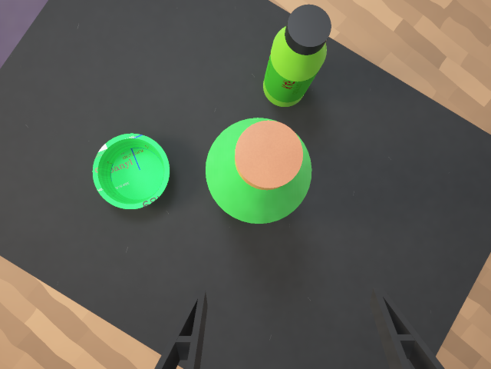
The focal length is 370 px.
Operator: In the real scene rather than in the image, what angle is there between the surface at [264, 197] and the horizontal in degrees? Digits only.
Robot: 64
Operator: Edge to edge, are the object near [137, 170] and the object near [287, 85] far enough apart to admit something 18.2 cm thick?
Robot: no
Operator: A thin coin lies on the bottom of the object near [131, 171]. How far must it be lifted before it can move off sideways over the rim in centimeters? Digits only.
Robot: 2.2
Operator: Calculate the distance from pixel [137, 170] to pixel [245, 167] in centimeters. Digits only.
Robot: 21.6
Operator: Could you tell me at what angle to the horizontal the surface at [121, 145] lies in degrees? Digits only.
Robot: 77
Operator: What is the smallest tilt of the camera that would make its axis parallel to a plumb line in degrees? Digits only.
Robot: 5
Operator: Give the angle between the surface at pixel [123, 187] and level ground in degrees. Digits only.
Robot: 0
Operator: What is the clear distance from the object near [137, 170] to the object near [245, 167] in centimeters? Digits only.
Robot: 4.1
